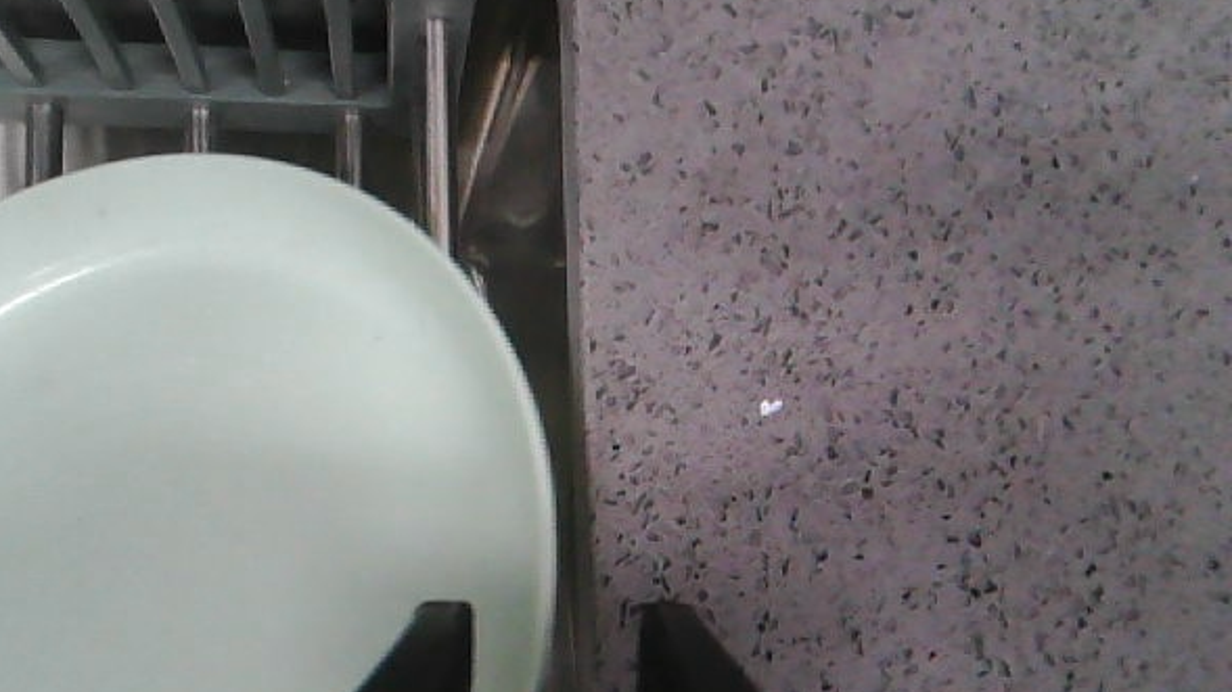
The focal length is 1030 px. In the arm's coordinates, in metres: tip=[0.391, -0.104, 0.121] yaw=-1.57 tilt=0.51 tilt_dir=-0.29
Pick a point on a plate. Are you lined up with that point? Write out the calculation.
Plate: pixel (216, 423)
Going straight down, the gripper lands at: (505, 632)
Error right in the picture ≈ -0.054 m
Error up in the picture ≈ 0.038 m
Picture right, in the arm's axes = (cos(yaw), sin(yaw)) = (cos(-1.57), sin(-1.57)) = (0.001, -1.000)
Picture up, in the arm's axes = (-sin(yaw), cos(yaw)) = (1.000, 0.001)
Move = error right · picture right + error up · picture up = -0.054 · (0.001, -1.000) + 0.038 · (1.000, 0.001) = (0.038, 0.054) m
Goal = tip + move = (0.391, -0.104) + (0.038, 0.054) = (0.429, -0.050) m
Distance to move = √(0.038² + 0.054²) = 0.066 m
Lined up (within 0.02 m)? 0.066 ≥ 0.02, so no
